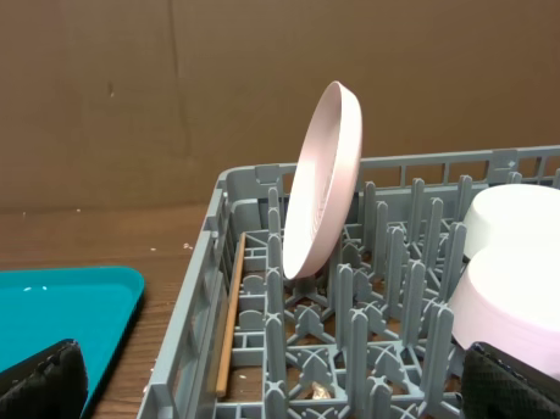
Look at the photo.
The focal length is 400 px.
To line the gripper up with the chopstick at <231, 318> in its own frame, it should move 3.8 cm left and 15.7 cm down.
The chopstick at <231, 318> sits 26.6 cm from the gripper's fingertips.
